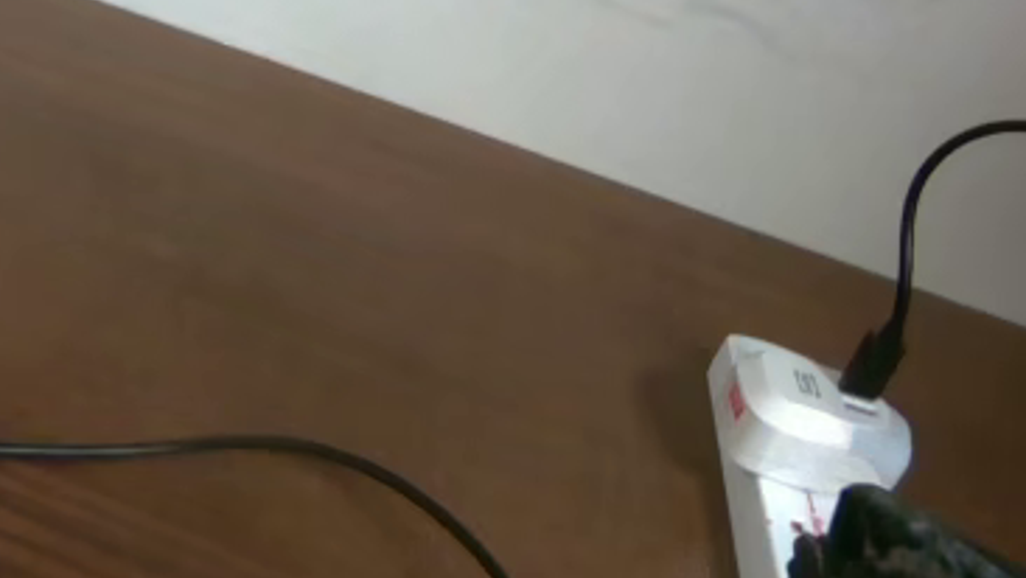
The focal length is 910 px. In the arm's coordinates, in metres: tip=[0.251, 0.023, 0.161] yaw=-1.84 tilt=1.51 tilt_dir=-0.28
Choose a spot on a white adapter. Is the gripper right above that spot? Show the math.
White adapter: at (811, 441)
Going straight down, the gripper lands: below the image
Offset right in the image ≈ 0.199 m
Offset up in the image ≈ 0.194 m
Image right, in the arm's axes = (cos(yaw), sin(yaw)) = (cos(-1.84), sin(-1.84)) = (-0.266, -0.964)
Image up, in the arm's axes = (-sin(yaw), cos(yaw)) = (0.964, -0.266)
Move = offset right × image right + offset up × image up = 0.199 × (-0.266, -0.964) + 0.194 × (0.964, -0.266) = (0.134, -0.243) m
New position = tip + move = (0.251, 0.023) + (0.134, -0.243) = (0.385, -0.220) m
Distance to move = √(0.134² + (-0.243)²) = 0.277 m
Lined up (within 0.02 m)? 0.277 ≥ 0.02, so no
